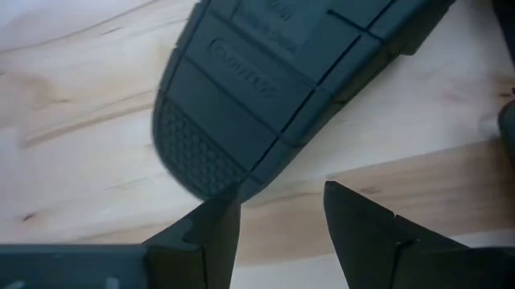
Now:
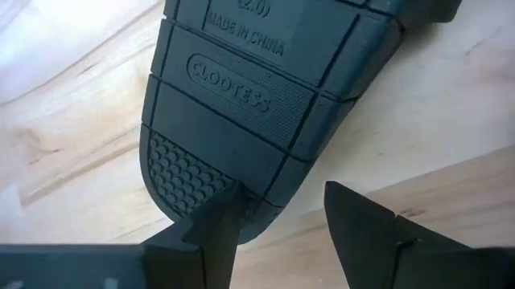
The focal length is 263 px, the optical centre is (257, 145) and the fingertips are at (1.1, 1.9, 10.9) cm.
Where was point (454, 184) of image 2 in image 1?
[405, 172]
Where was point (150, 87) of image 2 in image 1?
[173, 59]
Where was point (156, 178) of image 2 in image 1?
[164, 141]
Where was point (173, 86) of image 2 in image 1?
[192, 61]
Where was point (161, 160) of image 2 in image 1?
[170, 125]
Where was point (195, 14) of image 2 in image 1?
[227, 4]
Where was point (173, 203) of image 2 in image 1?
[174, 163]
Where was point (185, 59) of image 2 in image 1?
[209, 41]
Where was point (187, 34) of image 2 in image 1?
[216, 20]
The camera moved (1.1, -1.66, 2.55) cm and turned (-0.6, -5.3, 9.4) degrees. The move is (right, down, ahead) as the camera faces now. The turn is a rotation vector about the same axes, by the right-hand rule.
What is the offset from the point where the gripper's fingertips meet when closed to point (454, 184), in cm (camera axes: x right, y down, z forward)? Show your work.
Same point in image 1: (405, 172)
Lens distortion: small
Without the rotation = (405, 172) rotated by (0.6, 5.3, -9.4) degrees = (441, 143)
Shift in y = 143 - 184 = -41 px
Pixels from centre = 143 - 145 = -2 px
Depth = (focal length * move down - pixels from centre * move ahead) / shift = (263 * (-1.66) - (-2) * 2.55) / (-41) = (-436.58 - (-5.1)) / (-41) = -431.48 / (-41) = 10.5 cm
Right of the camera = (x - centre x) * depth / focal length = (454 - 257) * 10.5 / 263 = 7.9 cm
Down from the camera = (y - centre y) * depth / focal length = (184 - 145) * 10.5 / 263 = 1.6 cm
From the fingertips = (right, down, depth) - fingertips = (7.9, 1.6, 10.5) - (1.1, 1.9, 10.9) = (6.8, -0.3, -0.4) cm
Would the fingertips close on that exact spot? no
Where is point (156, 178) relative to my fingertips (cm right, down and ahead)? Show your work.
Same point in image 1: (164, 141)
Lens distortion: small
Without the rotation = (164, 141) rotated by (0.6, 5.3, -9.4) degrees = (191, 151)
Shift in x = 191 - 156 = 35 px
Pixels from centre = 191 - 257 = -66 px
Depth = (focal length * move right - pixels from centre * move ahead) / shift = (263 * 1.1 - (-66) * 2.55) / 35 = (289.3 - (-168.3)) / 35 = 457.6 / 35 = 13.1 cm
Right of the camera = (x - centre x) * depth / focal length = (156 - 257) * 13.1 / 263 = -5.0 cm
Down from the camera = (y - centre y) * depth / focal length = (178 - 145) * 13.1 / 263 = 1.6 cm
From the fingertips = (right, down, depth) - fingertips = (-5.0, 1.6, 13.1) - (1.1, 1.9, 10.9) = (-6.1, -0.3, 2.2) cm
Would the fingertips close on that exact spot? no
